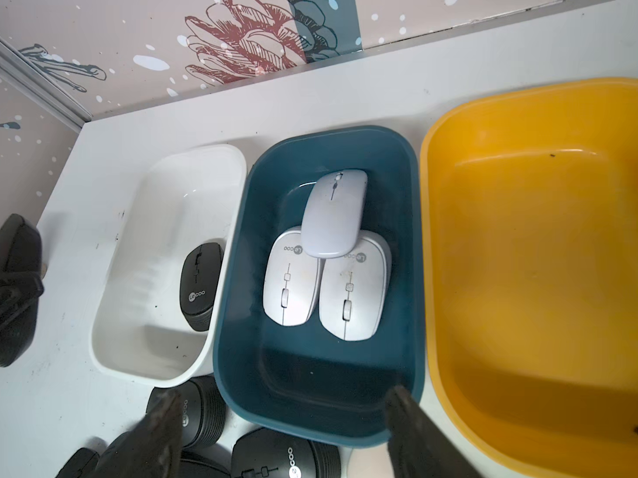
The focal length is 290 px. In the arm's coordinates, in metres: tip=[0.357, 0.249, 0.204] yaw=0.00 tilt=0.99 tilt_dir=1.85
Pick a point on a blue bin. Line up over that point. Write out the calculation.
Blue bin: at (306, 383)
Going straight down, the gripper lands at: (373, 400)
Offset right in the picture ≈ -0.059 m
Offset up in the picture ≈ 0.012 m
Picture right, in the arm's axes = (cos(yaw), sin(yaw)) = (cos(0.00), sin(0.00)) = (1.000, 0.000)
Picture up, in the arm's axes = (-sin(yaw), cos(yaw)) = (0.000, 1.000)
Move = offset right × picture right + offset up × picture up = -0.059 × (1.000, 0.000) + 0.012 × (0.000, 1.000) = (-0.059, 0.012) m
Target = tip + move = (0.357, 0.249) + (-0.059, 0.012) = (0.298, 0.261) m
Distance to move = √((-0.059)² + 0.012²) = 0.060 m
Lined up to begin with (within 0.02 m)? 0.060 ≥ 0.02, so no
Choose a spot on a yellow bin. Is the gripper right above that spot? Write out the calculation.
Yellow bin: at (564, 172)
Going straight down, the gripper lands at: (373, 400)
Offset right in the picture ≈ 0.186 m
Offset up in the picture ≈ 0.166 m
Picture right, in the arm's axes = (cos(yaw), sin(yaw)) = (cos(0.00), sin(0.00)) = (1.000, 0.000)
Picture up, in the arm's axes = (-sin(yaw), cos(yaw)) = (0.000, 1.000)
Move = offset right × picture right + offset up × picture up = 0.186 × (1.000, 0.000) + 0.166 × (0.000, 1.000) = (0.186, 0.166) m
Target = tip + move = (0.357, 0.249) + (0.186, 0.166) = (0.543, 0.415) m
Distance to move = √(0.186² + 0.166²) = 0.249 m
Lined up (within 0.02 m)? 0.249 ≥ 0.02, so no
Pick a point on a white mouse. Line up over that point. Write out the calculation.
White mouse: at (355, 278)
Going straight down, the gripper lands at: (373, 400)
Offset right in the picture ≈ 0.001 m
Offset up in the picture ≈ 0.091 m
Picture right, in the arm's axes = (cos(yaw), sin(yaw)) = (cos(0.00), sin(0.00)) = (1.000, 0.000)
Picture up, in the arm's axes = (-sin(yaw), cos(yaw)) = (0.000, 1.000)
Move = offset right × picture right + offset up × picture up = 0.001 × (1.000, 0.000) + 0.091 × (0.000, 1.000) = (0.001, 0.091) m
Target = tip + move = (0.357, 0.249) + (0.001, 0.091) = (0.358, 0.340) m
Distance to move = √(0.001² + 0.091²) = 0.091 m
Lined up to begin with (within 0.02 m)? 0.091 ≥ 0.02, so no
